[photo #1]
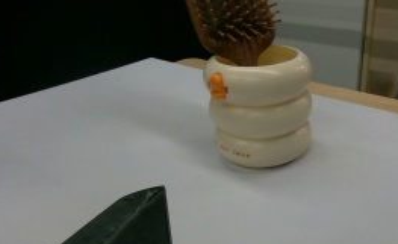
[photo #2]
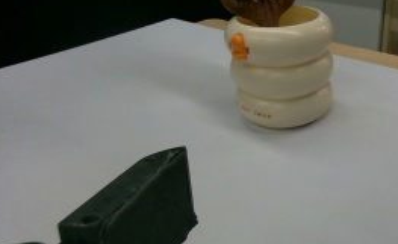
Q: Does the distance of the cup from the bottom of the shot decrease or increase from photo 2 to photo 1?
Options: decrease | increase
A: decrease
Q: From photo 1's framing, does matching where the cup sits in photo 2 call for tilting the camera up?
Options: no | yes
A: no
